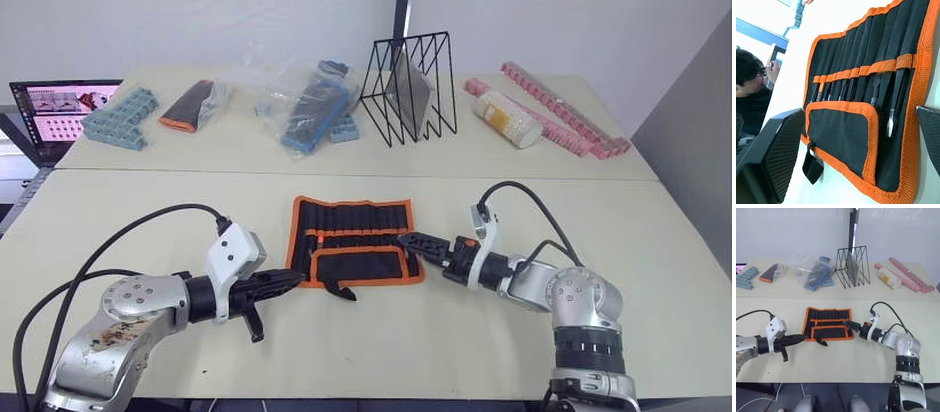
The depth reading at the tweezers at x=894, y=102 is 116 millimetres.
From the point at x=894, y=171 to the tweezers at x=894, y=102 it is 45 millimetres.
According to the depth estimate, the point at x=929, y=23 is 109 millimetres from the camera.
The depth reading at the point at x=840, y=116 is 172 millimetres.
